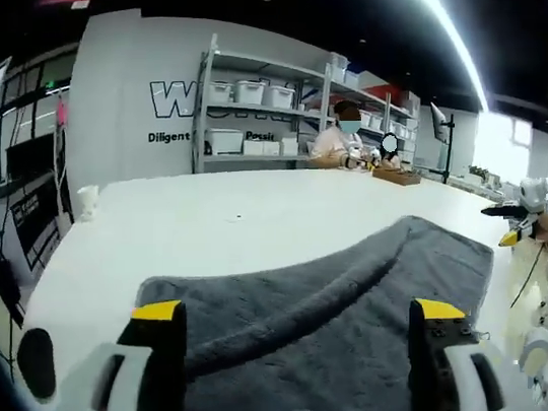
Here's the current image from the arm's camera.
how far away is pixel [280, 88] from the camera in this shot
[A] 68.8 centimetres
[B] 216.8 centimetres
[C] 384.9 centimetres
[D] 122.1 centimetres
[B]
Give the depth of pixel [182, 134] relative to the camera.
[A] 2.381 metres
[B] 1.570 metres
[A]
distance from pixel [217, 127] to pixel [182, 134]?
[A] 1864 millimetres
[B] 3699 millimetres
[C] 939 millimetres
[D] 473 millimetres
[D]
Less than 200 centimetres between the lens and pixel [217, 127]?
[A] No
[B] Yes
[A]
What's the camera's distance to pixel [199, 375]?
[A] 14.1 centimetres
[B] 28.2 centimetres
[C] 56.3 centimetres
[A]
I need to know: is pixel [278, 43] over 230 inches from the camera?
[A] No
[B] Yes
[A]
